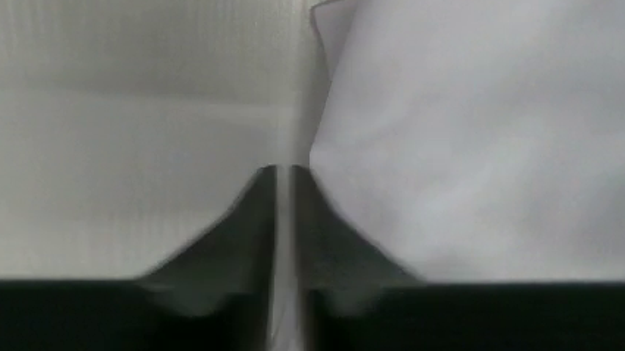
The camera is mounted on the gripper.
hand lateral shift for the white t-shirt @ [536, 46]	Right: 0.07 meters.
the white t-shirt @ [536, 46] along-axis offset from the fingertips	0.03 meters.
